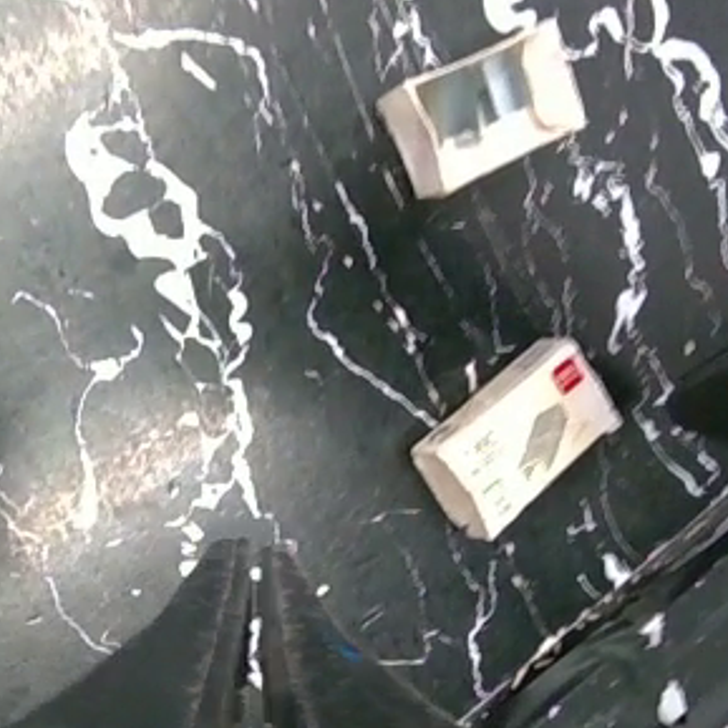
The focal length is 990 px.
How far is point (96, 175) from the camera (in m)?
0.24
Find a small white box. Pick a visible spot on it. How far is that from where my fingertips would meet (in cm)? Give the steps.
Where the fingertips would meet: pixel (251, 569), depth ≈ 14.9 cm
Small white box: pixel (542, 409), depth ≈ 27.8 cm
Forward = object depth - fingertip depth = 27.8 - 14.9 = 12.9 cm
Right of the fingertips ≈ 8.1 cm
Down from the fingertips ≈ -2.9 cm
Total distance = sqrt(forward^2 + right^2 + down^2) = sqrt(12.9^2 + 8.1^2 + (-2.9)^2) = 15.5 cm
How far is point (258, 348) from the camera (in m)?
0.26
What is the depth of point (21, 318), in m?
0.23
